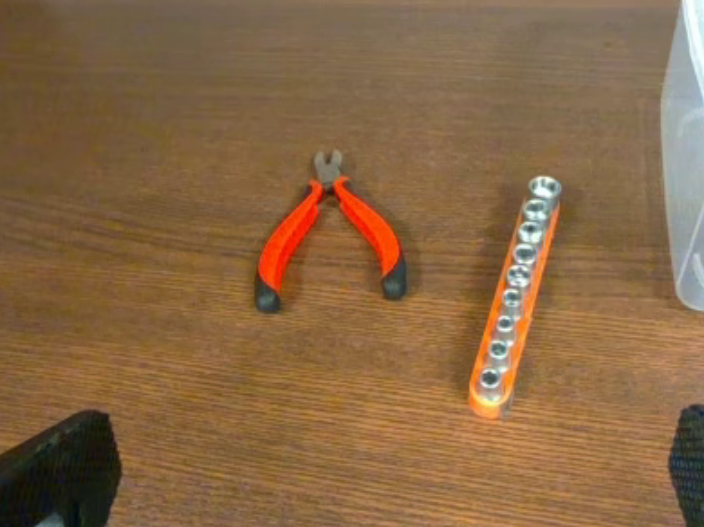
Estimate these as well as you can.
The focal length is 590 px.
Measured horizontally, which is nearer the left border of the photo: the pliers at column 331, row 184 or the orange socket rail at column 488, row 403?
The pliers.

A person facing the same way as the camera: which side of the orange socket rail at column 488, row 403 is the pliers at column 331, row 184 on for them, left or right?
Left.

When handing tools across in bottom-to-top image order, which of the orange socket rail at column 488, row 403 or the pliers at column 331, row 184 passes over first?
The orange socket rail.

